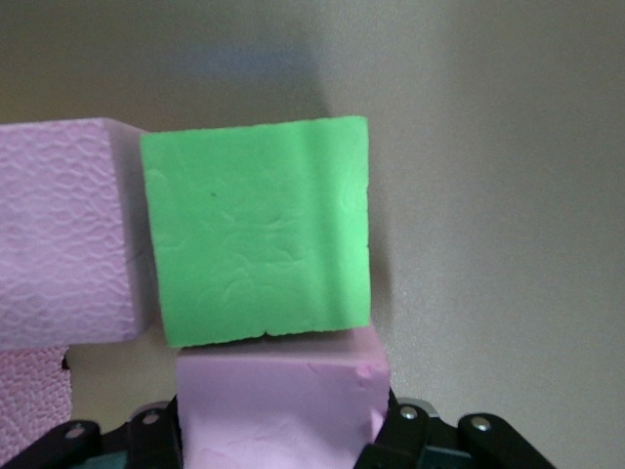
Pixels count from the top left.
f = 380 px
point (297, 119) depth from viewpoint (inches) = 6
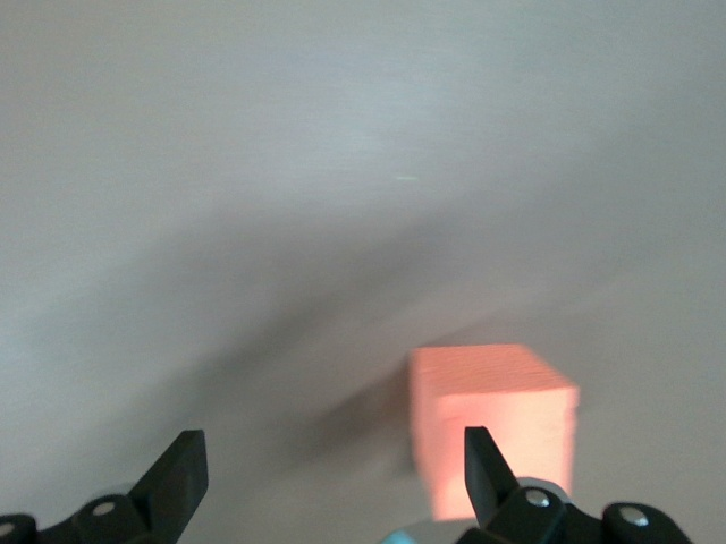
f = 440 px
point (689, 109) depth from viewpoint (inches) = 9
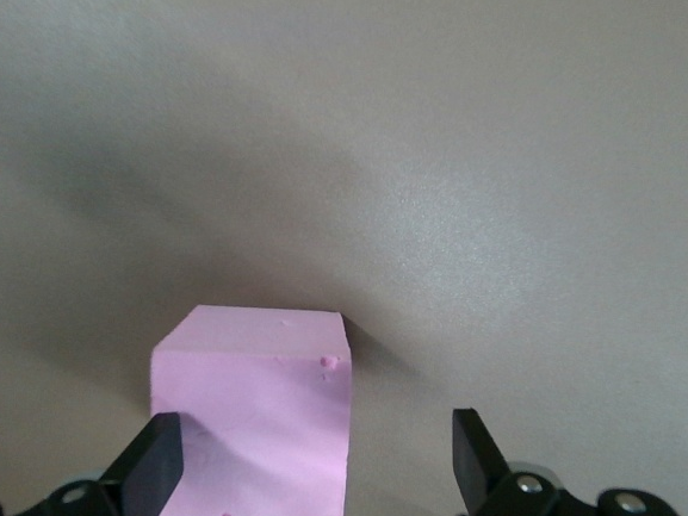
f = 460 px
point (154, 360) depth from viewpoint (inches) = 6
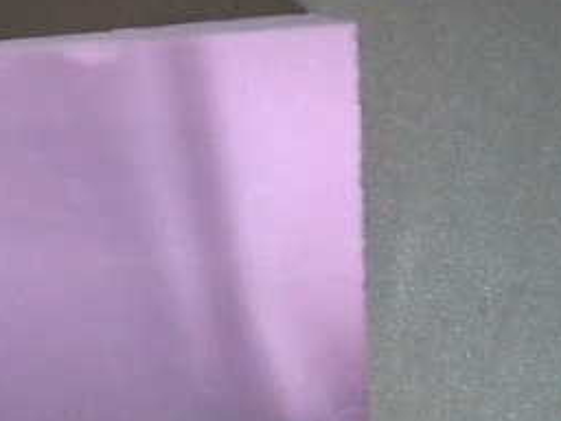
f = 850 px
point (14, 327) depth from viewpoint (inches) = 5
